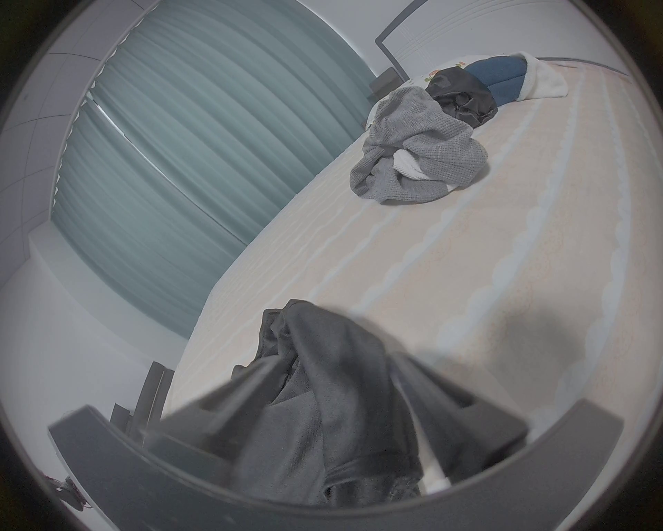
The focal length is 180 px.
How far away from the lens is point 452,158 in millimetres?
144

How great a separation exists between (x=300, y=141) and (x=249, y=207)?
633mm

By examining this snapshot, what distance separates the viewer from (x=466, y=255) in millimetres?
121

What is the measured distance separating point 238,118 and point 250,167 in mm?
378

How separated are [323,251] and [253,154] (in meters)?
1.254

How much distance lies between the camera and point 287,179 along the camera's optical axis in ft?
4.099

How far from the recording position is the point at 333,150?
1.211 m

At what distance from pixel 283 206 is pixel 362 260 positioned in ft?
4.247

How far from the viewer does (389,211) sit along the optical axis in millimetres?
231

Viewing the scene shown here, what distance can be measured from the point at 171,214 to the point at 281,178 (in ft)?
3.232

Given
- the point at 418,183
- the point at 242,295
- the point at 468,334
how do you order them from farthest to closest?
the point at 242,295, the point at 418,183, the point at 468,334

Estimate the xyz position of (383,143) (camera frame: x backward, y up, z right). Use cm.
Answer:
(-23.5, 18.8, 8.0)

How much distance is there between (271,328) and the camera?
0.220 m

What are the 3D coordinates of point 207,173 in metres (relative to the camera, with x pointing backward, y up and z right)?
(-1.082, 0.689, -0.926)

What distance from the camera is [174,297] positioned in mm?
1514

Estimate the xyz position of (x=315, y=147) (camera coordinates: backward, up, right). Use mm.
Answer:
(-1175, 872, -114)

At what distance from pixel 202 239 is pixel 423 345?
169.8cm

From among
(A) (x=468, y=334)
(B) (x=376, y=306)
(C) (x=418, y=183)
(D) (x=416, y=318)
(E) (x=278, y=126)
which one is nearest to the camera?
(A) (x=468, y=334)

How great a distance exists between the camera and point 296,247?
39.3 centimetres

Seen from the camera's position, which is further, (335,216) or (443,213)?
(335,216)

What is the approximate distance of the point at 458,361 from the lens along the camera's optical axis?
85 millimetres

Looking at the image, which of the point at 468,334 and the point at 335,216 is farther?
the point at 335,216
